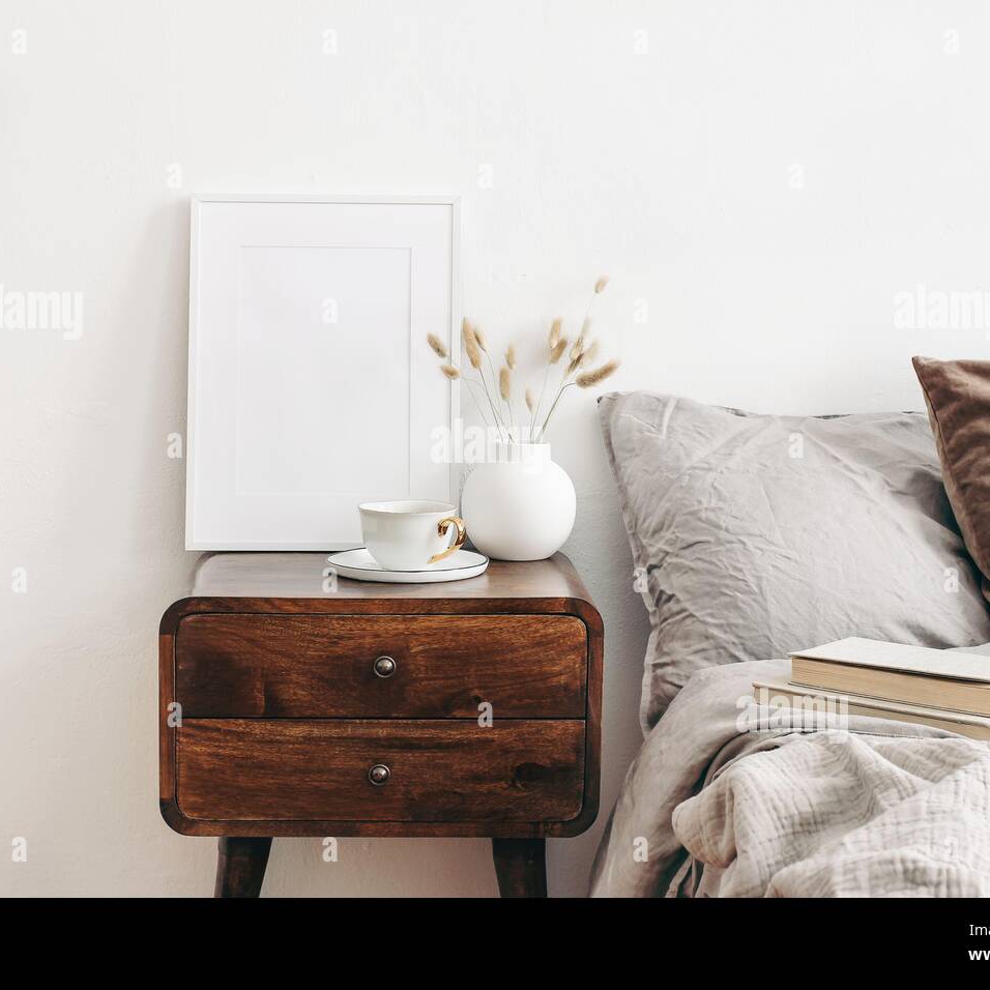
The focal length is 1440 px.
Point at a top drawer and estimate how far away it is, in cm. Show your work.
Position in the image: (380, 691)
Endpoints: (175, 667), (582, 667)
Size in pixels = 582 - 175 = 407 px
Physical size ≈ 40.7 cm
Depth = focal length × physical size / size in pixels = 1440 × 40.7 / 407 = 144.0 cm
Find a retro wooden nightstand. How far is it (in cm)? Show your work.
Position in the image: (378, 711)
Endpoints: (159, 707), (595, 711)
Size in pixels = √((595 - 159)² + (711 - 707)²) = 436 px
Physical size ≈ 43.7 cm
Depth = focal length × physical size / size in pixels = 1440 × 43.7 / 436 = 144.3 cm
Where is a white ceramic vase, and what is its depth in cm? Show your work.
Position in the image: (518, 502)
Endpoints: (518, 559), (519, 443)
Size in pixels = √((519 - 518)² + (559 - 443)²) = 116 px
Physical size ≈ 13.1 cm
Depth = focal length × physical size / size in pixels = 1440 × 13.1 / 116 = 162.6 cm
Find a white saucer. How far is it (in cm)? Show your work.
Position in the image: (431, 574)
Endpoints: (332, 568), (486, 569)
Size in pixels = √((486 - 332)² + (569 - 568)²) = 154 px
Physical size ≈ 16.4 cm
Depth = focal length × physical size / size in pixels = 1440 × 16.4 / 154 = 153.4 cm
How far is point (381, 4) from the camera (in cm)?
173.1
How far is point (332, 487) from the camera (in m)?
1.72
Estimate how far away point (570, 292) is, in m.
1.76
